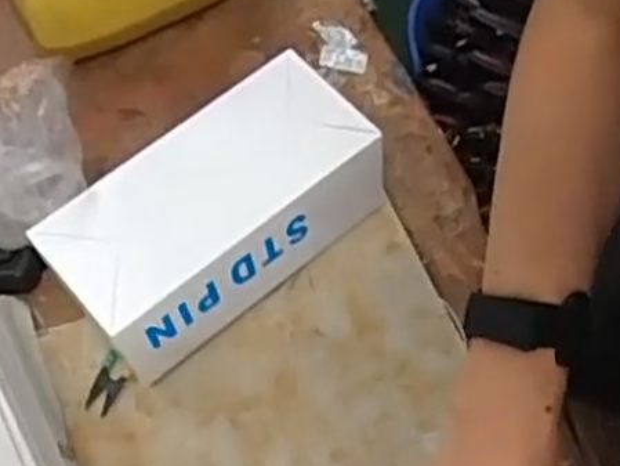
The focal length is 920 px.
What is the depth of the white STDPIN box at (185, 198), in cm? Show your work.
Opposite edges: (86, 313), (352, 105)
Actual size: about 25.2 cm
Size in the image = sqrt((352 - 86)^2 + (313 - 105)^2) = 338 px
Depth = focal length * actual size / size in the image = 920 * 25.2 / 338 = 68.6 cm
